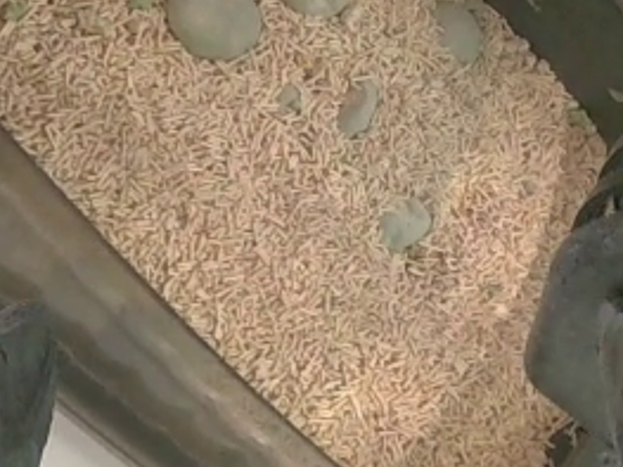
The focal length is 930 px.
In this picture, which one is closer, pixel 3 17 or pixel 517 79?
pixel 3 17

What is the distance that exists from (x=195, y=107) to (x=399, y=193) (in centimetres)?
8.5

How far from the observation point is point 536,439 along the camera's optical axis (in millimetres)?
380

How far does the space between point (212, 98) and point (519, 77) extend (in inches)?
5.89

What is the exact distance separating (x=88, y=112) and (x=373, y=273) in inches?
4.61

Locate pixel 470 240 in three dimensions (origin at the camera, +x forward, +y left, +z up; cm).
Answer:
(36.7, -6.3, -0.3)

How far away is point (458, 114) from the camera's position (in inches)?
14.86

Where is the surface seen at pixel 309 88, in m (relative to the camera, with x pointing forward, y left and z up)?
(0.346, 0.001, 0.054)

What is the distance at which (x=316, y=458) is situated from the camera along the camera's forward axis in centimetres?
25.4

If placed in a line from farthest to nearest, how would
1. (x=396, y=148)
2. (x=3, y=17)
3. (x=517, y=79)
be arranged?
(x=517, y=79)
(x=396, y=148)
(x=3, y=17)

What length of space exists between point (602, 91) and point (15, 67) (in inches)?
9.79

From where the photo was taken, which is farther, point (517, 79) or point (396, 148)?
point (517, 79)

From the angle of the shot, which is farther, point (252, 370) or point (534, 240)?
point (534, 240)

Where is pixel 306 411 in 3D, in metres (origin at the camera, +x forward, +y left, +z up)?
(0.327, 0.002, -0.062)

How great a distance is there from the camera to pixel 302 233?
33.3cm

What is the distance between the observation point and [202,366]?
9.50 inches

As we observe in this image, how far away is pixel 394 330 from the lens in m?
0.344

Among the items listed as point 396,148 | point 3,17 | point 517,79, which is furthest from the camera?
point 517,79

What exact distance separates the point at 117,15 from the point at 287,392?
14.4 centimetres

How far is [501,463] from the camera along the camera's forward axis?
1.207 ft

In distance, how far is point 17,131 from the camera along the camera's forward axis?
300 millimetres

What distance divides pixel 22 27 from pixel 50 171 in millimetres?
50

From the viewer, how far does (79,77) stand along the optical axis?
309 mm
